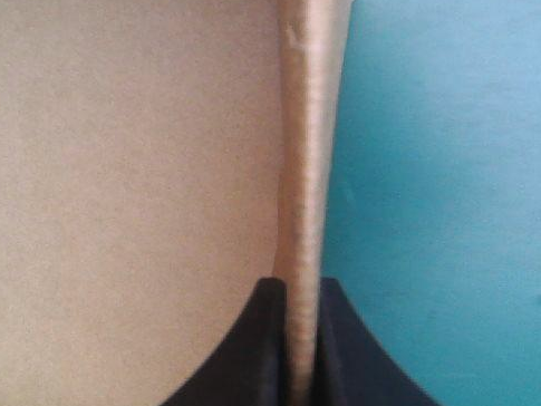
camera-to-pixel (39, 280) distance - 20.8 cm
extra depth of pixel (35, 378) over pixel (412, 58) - 4.4 cm
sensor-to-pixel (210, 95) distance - 18.2 cm
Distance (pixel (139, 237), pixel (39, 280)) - 4.2 cm
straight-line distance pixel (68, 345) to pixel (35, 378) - 2.0 cm
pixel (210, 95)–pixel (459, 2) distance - 8.4 cm
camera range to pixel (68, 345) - 21.3 cm
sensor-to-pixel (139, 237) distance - 20.0 cm
